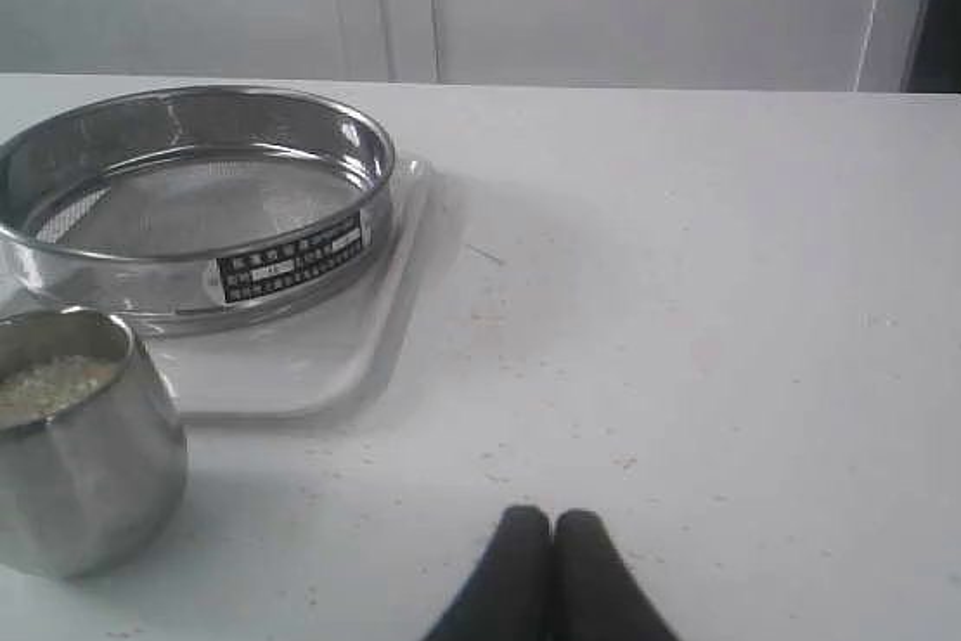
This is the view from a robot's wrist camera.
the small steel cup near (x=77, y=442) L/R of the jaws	left
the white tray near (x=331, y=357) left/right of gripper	left
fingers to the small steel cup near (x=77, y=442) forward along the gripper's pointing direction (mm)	147
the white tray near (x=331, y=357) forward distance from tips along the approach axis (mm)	286
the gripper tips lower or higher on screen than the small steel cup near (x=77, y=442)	lower
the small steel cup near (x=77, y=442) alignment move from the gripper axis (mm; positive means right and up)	[-149, -53]
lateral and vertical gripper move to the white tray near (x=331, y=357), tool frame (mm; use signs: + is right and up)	[-103, -79]
